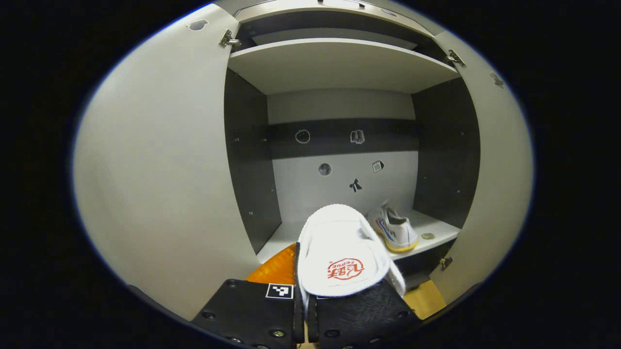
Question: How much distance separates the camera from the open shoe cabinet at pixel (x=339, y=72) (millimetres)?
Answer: 281 millimetres

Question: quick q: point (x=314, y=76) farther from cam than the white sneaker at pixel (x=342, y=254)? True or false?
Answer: true

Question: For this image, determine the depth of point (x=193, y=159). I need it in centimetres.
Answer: 12 centimetres

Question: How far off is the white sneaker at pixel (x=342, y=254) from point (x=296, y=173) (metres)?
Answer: 0.37 metres

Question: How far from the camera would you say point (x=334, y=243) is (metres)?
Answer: 0.12 metres

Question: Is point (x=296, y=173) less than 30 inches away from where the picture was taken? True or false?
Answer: true

